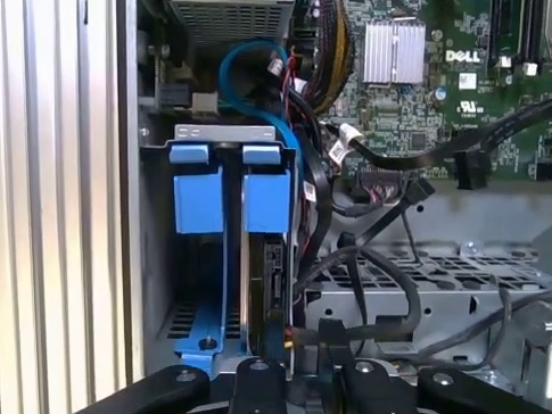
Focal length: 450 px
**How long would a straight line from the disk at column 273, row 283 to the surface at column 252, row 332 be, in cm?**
2.6 cm

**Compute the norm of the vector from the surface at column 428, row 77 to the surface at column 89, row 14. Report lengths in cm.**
25.8 cm

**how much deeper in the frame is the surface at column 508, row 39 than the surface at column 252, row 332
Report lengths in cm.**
9.6 cm

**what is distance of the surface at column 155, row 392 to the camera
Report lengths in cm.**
10.1 cm

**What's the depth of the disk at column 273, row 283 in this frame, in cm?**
21.4 cm

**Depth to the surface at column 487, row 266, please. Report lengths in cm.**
33.4 cm

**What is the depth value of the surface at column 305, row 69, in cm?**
29.5 cm

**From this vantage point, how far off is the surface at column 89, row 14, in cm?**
33.1 cm

